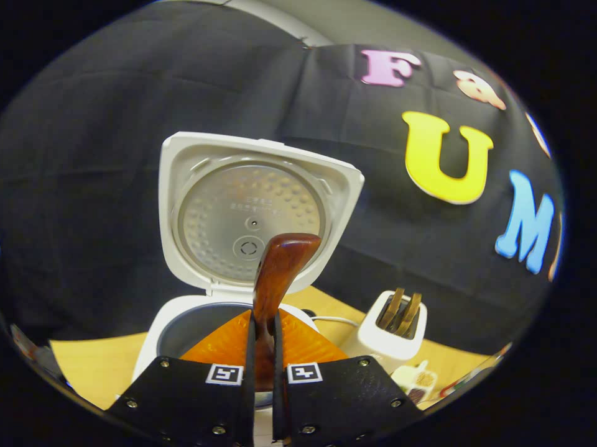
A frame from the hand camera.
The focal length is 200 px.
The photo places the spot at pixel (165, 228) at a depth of 18.7 centimetres.
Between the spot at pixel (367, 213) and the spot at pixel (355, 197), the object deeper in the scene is the spot at pixel (367, 213).
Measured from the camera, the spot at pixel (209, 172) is 18.4 centimetres away.
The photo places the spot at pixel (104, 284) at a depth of 48.7 centimetres.
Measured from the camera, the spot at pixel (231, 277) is 25.7 centimetres away.
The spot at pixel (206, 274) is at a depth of 23.9 centimetres.
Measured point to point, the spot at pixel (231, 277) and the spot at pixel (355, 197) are 20.5 centimetres apart.
